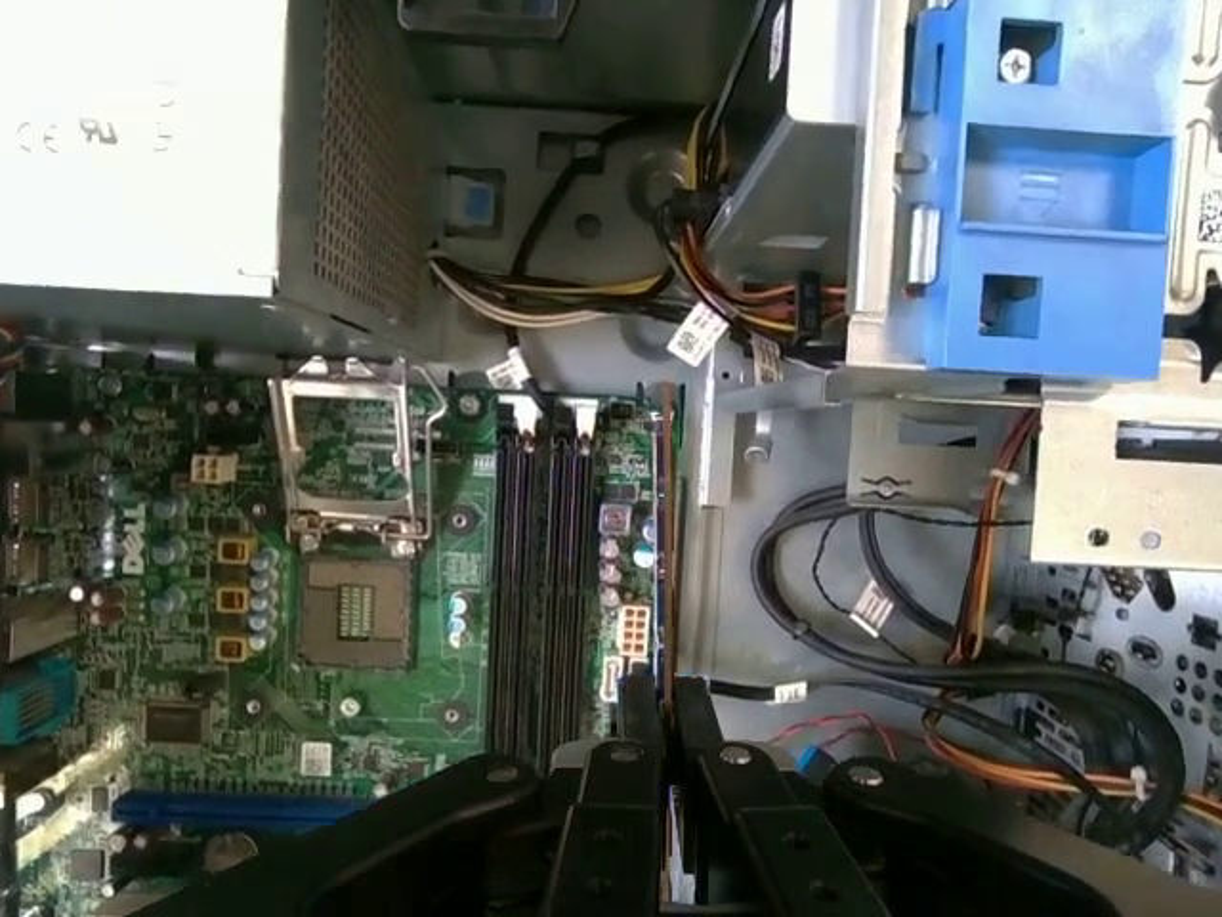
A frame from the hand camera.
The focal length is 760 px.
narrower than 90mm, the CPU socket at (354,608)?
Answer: Yes
